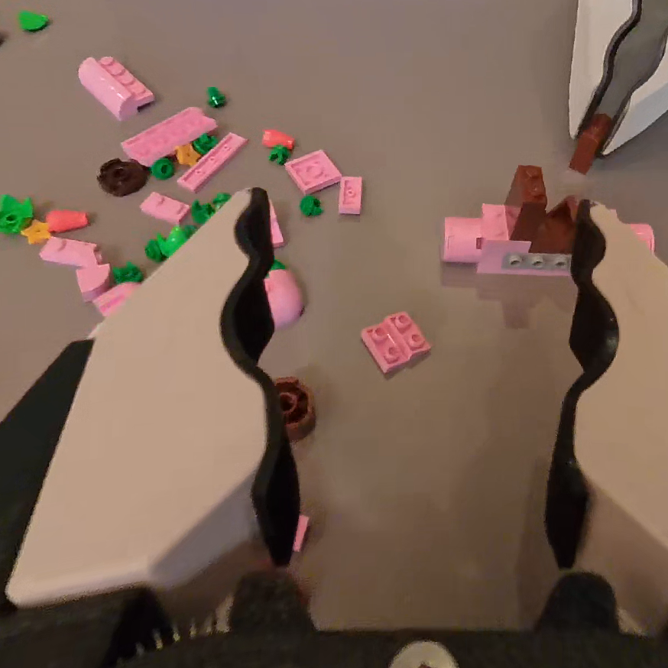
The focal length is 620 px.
The spot at pixel 83,130 is how far from the camera? [inches] Round it.
Roughly 10 inches.
Looking at this photo, what's the depth of the spot at pixel 524,261? [inches] Round it.
Roughly 8 inches.
If you measured straight from the spot at pixel 567,179 to the spot at pixel 358,543 with a ruler, what would you get? [inches] Round it.
Roughly 6 inches.
Tell me how far into the scene the spot at pixel 150,627 sits, measured from the camera. [inches] Round it.
Roughly 3 inches.
Could you tell me how far apart the spot at pixel 565,364 and the spot at pixel 83,130 really are? [inches] Round it.
Roughly 8 inches.
